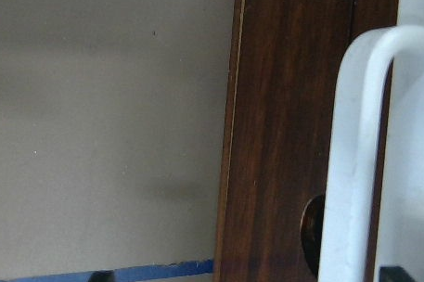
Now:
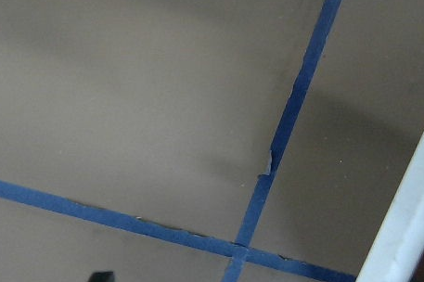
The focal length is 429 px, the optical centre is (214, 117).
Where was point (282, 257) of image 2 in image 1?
[4, 280]
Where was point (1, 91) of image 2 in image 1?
out of view
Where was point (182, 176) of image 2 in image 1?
out of view
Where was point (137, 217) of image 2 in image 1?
out of view
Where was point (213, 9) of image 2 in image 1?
out of view
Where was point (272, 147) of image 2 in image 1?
out of view
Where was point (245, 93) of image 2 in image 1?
out of view
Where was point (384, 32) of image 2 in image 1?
out of view
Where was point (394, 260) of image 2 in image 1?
moved
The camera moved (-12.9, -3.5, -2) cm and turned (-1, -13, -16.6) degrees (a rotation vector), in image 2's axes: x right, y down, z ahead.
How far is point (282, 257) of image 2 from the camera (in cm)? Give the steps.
Same point in image 1: (4, 280)
Lens distortion: small
Corrected for the turn = (4, 280) rotated by (1, 13, 16.6) degrees = (82, 211)
Parallax in x = 82 − 282 = -200 px
Pixels from centre = 82 − 214 = -132 px
Depth = (focal length × move right − pixels from centre × move ahead) / parallax = (429 × (-12.9) − (-132) × (-2)) / (-200) = (-5534.1 − 264) / (-200) = -5798.1 / (-200) = 29.0 cm
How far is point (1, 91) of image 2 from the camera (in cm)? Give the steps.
Same point in image 1: out of view, so can't triangulate
Depth by eye ≈ 24.2 cm
